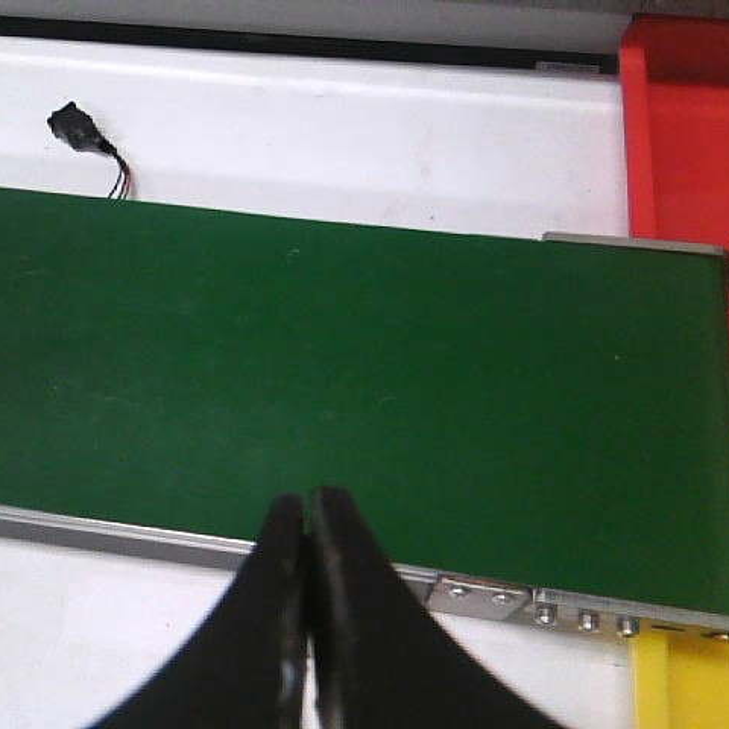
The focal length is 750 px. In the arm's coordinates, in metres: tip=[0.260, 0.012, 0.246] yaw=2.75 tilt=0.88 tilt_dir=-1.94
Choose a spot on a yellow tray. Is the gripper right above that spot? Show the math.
Yellow tray: at (694, 682)
Going straight down, the gripper lands at: (340, 675)
Offset right in the image: about 0.146 m
Offset up in the image: about 0.003 m
Image right, in the arm's axes = (cos(yaw), sin(yaw)) = (cos(2.75), sin(2.75)) = (-0.924, 0.382)
Image up, in the arm's axes = (-sin(yaw), cos(yaw)) = (-0.382, -0.924)
Move = offset right * image right + offset up * image up = 0.146 * (-0.924, 0.382) + 0.003 * (-0.382, -0.924) = (-0.136, 0.053) m
Goal = tip + move = (0.260, 0.012) + (-0.136, 0.053) = (0.124, 0.065) m
Distance to move = sqrt((-0.136)^2 + 0.053^2) = 0.146 m
Lined up (within 0.02 m)? 0.146 >= 0.02, so no
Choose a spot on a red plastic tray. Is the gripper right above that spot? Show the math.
Red plastic tray: at (708, 84)
Going straight down, the gripper lands at: (340, 675)
Offset right in the image: about 0.228 m
Offset up in the image: about 0.326 m
Image right, in the arm's axes = (cos(yaw), sin(yaw)) = (cos(2.75), sin(2.75)) = (-0.924, 0.382)
Image up, in the arm's axes = (-sin(yaw), cos(yaw)) = (-0.382, -0.924)
Move = offset right * image right + offset up * image up = 0.228 * (-0.924, 0.382) + 0.326 * (-0.382, -0.924) = (-0.335, -0.214) m
Goal = tip + move = (0.260, 0.012) + (-0.335, -0.214) = (-0.075, -0.202) m
Distance to move = sqrt((-0.335)^2 + (-0.214)^2) = 0.398 m
Lined up (within 0.02 m)? 0.398 >= 0.02, so no
